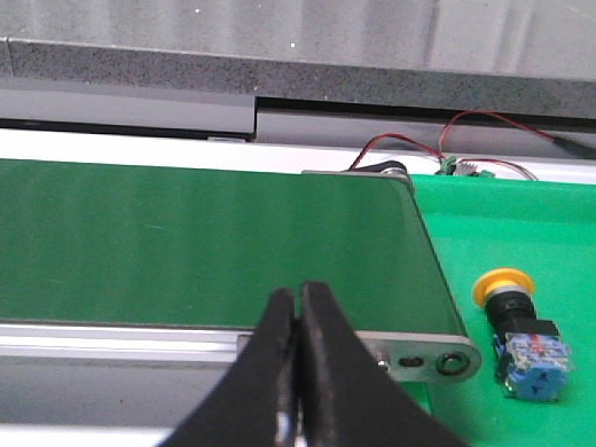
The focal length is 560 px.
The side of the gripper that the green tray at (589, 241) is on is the right.
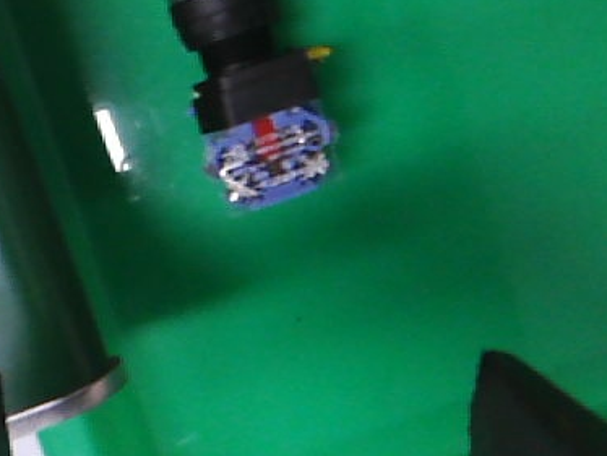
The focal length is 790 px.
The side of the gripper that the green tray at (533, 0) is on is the right.
